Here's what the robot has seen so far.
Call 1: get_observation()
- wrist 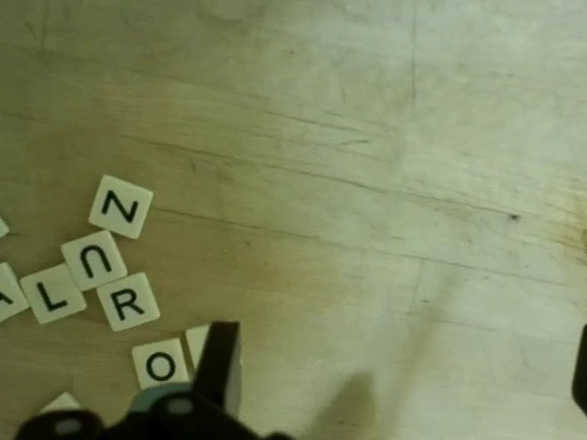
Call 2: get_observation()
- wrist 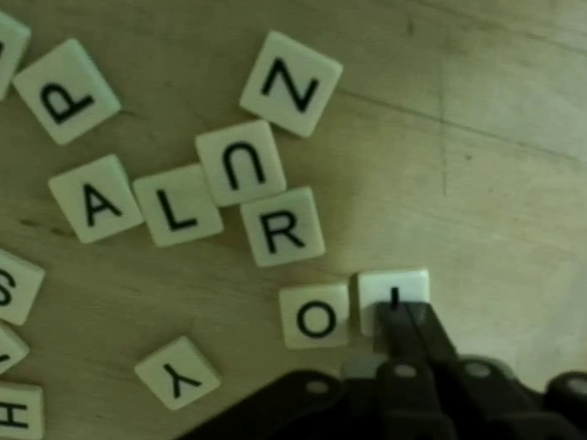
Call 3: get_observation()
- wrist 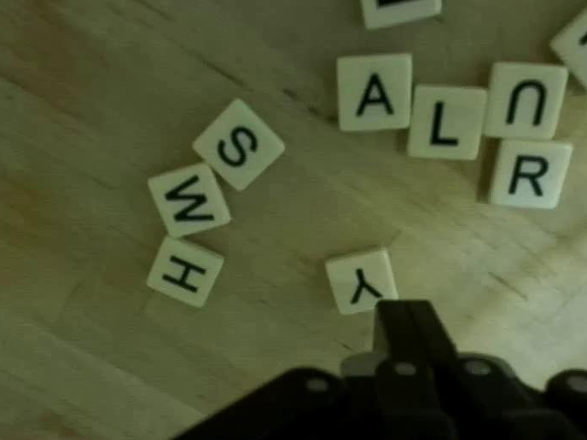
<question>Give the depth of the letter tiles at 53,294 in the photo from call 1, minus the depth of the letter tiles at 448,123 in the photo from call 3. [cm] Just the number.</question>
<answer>6.6</answer>
